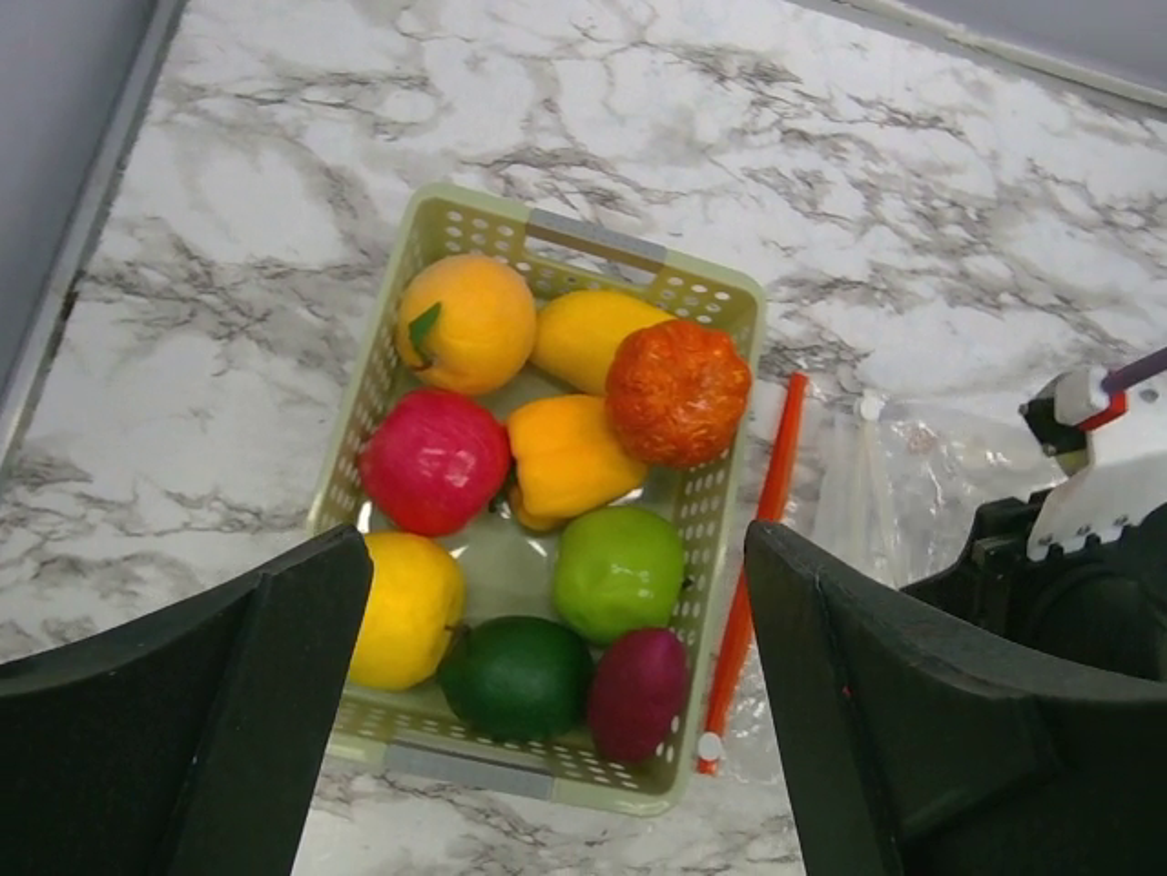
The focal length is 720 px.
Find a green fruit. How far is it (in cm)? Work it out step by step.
Position in the image: (622, 555)
Edge pixels: (602, 645), (634, 506)
Apparent size = sqrt((634 - 602)^2 + (645 - 506)^2) = 143 px
Physical size ≈ 7.6 cm
Depth = focal length * physical size / apparent size = 720 * 7.6 / 143 = 38.3 cm
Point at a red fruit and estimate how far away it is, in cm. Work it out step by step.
Position in the image: (434, 464)
Edge pixels: (383, 511), (484, 411)
Apparent size = sqrt((484 - 383)^2 + (511 - 411)^2) = 142 px
Physical size ≈ 7.4 cm
Depth = focal length * physical size / apparent size = 720 * 7.4 / 142 = 37.5 cm
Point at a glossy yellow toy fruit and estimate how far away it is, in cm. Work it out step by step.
Position in the image: (414, 606)
Edge pixels: (400, 688), (419, 537)
Apparent size = sqrt((419 - 400)^2 + (688 - 537)^2) = 152 px
Physical size ≈ 7.5 cm
Depth = focal length * physical size / apparent size = 720 * 7.5 / 152 = 35.5 cm
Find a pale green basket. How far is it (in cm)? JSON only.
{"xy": [391, 730], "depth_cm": 34.7}
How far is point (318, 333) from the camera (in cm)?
44.3
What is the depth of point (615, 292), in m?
0.432
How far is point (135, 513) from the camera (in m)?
0.403
